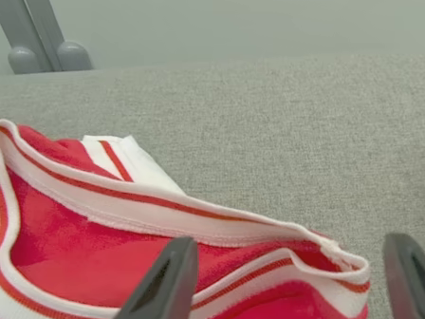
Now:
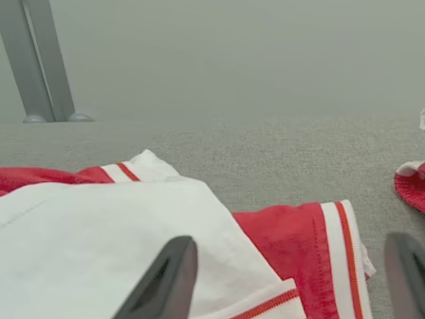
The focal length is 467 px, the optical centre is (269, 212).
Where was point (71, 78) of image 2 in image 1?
[53, 1]
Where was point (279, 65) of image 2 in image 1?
out of view
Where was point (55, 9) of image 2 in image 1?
out of view
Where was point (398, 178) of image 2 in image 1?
out of view
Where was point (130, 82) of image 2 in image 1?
[121, 2]
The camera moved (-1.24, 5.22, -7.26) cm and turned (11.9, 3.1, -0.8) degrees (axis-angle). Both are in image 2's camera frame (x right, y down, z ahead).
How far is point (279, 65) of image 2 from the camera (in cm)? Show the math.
Same point in image 1: out of view, so can't triangulate
Estimated depth ≈ 72.6 cm
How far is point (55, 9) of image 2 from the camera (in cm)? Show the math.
Same point in image 1: out of view, so can't triangulate
Estimated depth ≈ 64.1 cm
